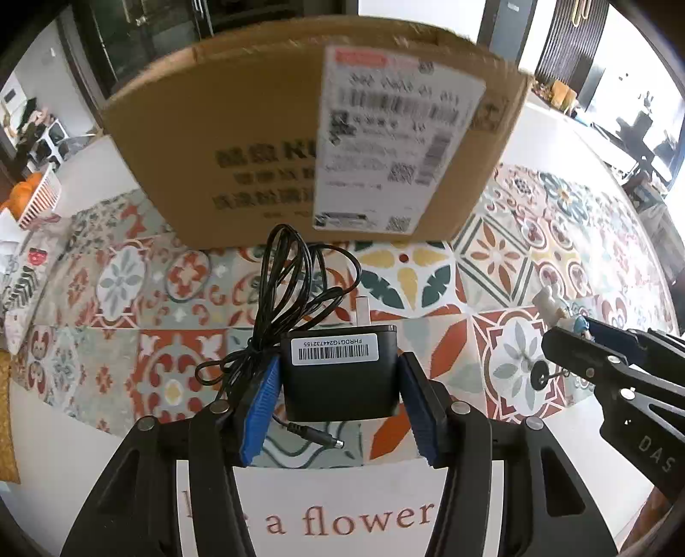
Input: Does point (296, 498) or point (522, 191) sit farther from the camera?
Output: point (522, 191)
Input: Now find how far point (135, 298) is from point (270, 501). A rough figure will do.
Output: around 21 cm
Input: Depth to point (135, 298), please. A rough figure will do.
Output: around 19 cm
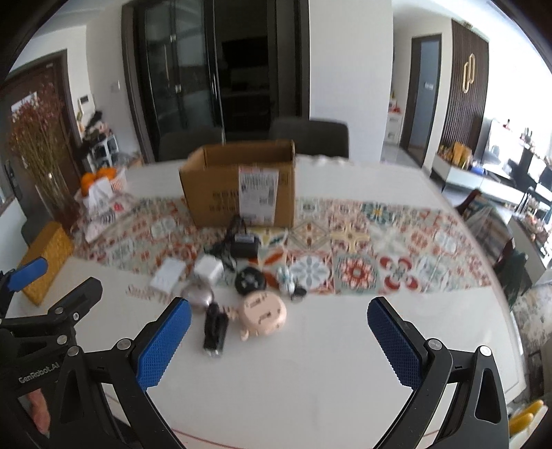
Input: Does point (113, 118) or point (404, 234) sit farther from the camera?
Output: point (113, 118)
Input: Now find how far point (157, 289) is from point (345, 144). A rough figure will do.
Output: around 90 cm
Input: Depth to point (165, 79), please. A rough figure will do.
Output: around 126 cm
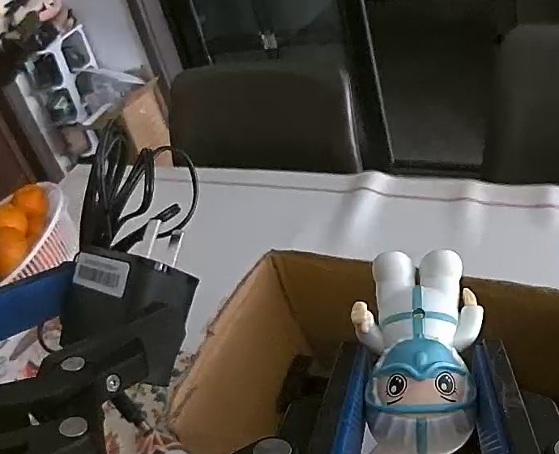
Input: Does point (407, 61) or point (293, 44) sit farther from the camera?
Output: point (407, 61)
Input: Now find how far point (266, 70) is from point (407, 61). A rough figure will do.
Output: around 198 cm
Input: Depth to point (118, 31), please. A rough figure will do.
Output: around 182 cm
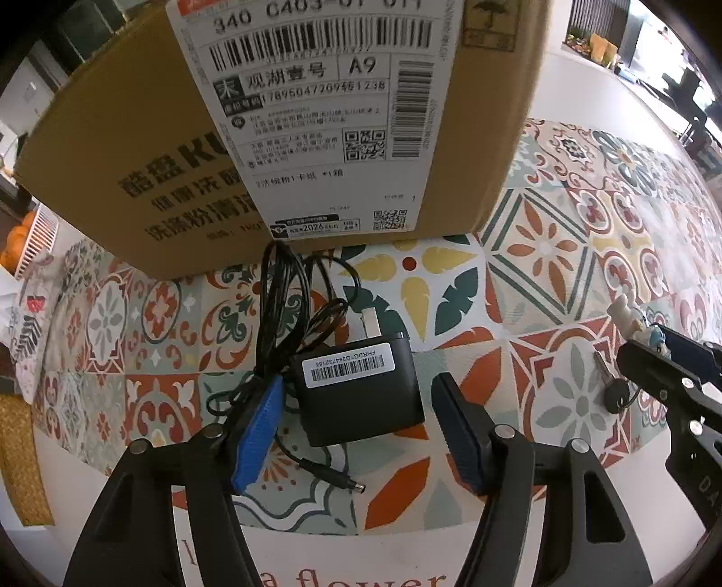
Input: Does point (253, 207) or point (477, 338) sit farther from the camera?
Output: point (477, 338)
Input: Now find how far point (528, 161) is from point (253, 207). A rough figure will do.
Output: around 20 cm
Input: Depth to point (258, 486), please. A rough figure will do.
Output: around 13 cm
